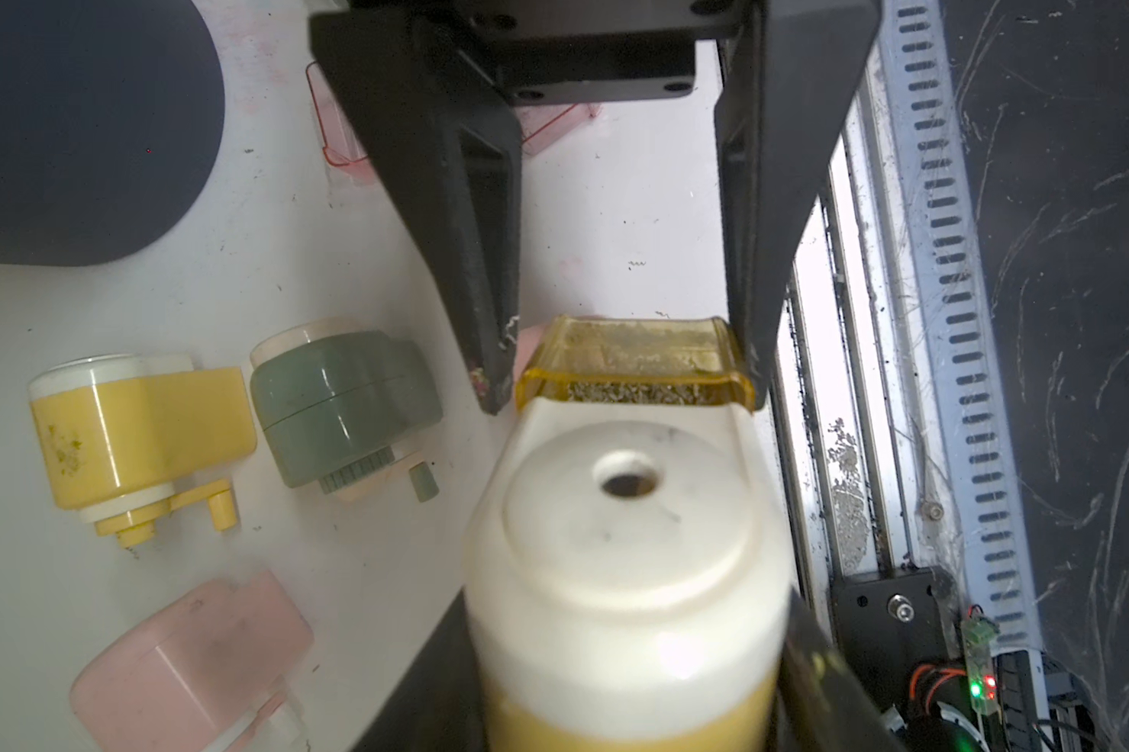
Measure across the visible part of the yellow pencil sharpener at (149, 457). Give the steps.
True span ~ 7.7 cm
Opposite edges: (131, 355), (160, 517)
Apparent span = sqrt((160 - 131)**2 + (517 - 355)**2) = 165 px
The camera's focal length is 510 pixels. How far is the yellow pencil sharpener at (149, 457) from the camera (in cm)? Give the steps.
Depth = focal length * true span / apparent span = 510 * 7.7 / 165 = 23.8 cm
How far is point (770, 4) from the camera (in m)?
0.082
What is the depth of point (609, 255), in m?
0.311
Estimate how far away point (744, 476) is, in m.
0.076
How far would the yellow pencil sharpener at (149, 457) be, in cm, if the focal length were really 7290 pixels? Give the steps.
Depth = focal length * true span / apparent span = 7290 * 7.7 / 165 = 340.2 cm
